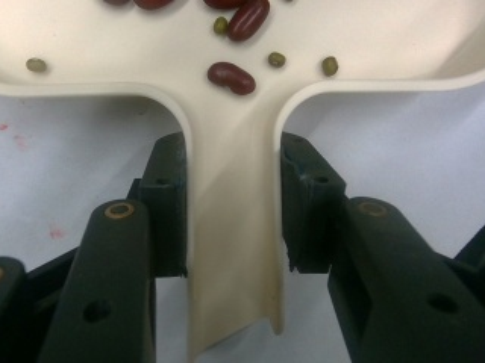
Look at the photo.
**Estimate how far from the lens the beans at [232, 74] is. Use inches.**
about 3.6 in

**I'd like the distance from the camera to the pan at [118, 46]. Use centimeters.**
about 9.7 cm

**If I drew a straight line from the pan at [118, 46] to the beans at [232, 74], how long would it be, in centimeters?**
about 3.5 cm

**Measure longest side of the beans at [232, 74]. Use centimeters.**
about 1.4 cm

